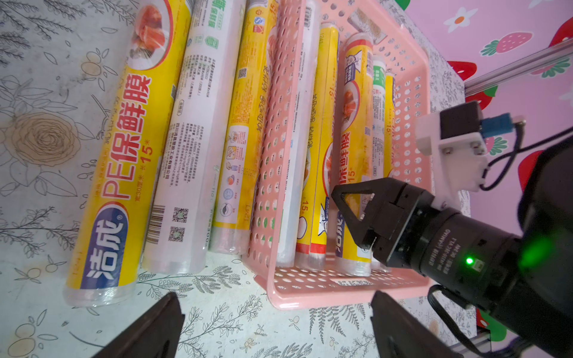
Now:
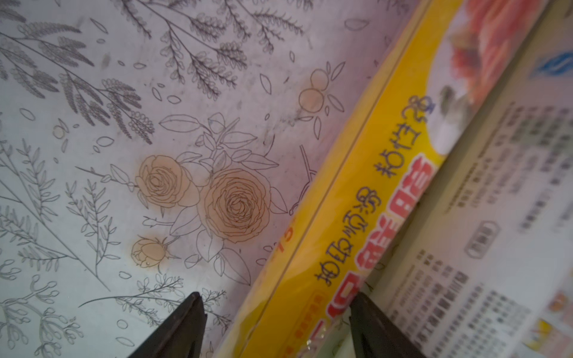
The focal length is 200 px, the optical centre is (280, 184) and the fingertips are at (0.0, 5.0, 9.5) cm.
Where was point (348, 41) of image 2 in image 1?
[107, 38]
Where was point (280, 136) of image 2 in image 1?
[73, 89]
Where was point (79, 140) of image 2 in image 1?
out of view
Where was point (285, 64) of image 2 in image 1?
[64, 47]
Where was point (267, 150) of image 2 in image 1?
[64, 99]
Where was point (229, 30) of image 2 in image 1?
[8, 25]
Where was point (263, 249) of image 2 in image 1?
[81, 166]
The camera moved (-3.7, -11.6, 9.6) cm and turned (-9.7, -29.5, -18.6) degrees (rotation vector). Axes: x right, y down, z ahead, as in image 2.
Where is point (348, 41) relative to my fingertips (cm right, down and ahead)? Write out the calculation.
Match in image 1: (107, 38)
Lens distortion: small
Without the rotation = (107, 38) rotated by (9.7, 29.5, 18.6) degrees = (278, -13)
Parallax in x = 278 - 348 = -70 px
Pixels from centre = 278 - 280 = -2 px
Depth = (focal length × move right - pixels from centre × move ahead) / parallax = (200 × (-3.7) - (-2) × 9.6) / (-70) = (-740 - (-19.2)) / (-70) = -720.8 / (-70) = 10.3 cm
Right of the camera ≈ 3.5 cm
Down from the camera ≈ -6.9 cm
Offset = (right, down, depth) - fingertips = (3.5, -6.9, 10.3) - (0.0, 5.0, 9.5) = (3.5, -11.9, 0.8) cm
Is that point where the fingertips would close? no
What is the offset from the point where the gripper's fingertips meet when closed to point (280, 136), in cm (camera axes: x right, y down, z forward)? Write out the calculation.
Match in image 1: (73, 89)
Lens distortion: small
Without the rotation = (73, 89) rotated by (9.7, 29.5, 18.6) degrees = (244, 39)
Parallax in y = 39 - 136 = -97 px
Pixels from centre = 39 - 184 = -145 px
Depth = (focal length × move down - pixels from centre × move ahead) / parallax = (200 × (-11.6) - (-145) × 9.6) / (-97) = (-2320 - (-1392)) / (-97) = -928 / (-97) = 9.6 cm
Right of the camera = (x - centre x) × depth / focal length = (280 - 280) × 9.6 / 200 = 0.0 cm
Down from the camera = (y - centre y) × depth / focal length = (136 - 184) × 9.6 / 200 = -2.3 cm
Offset = (right, down, depth) - fingertips = (0.0, -2.3, 9.6) - (0.0, 5.0, 9.5) = (0.0, -7.3, 0.1) cm
Is that point where the fingertips would close? no
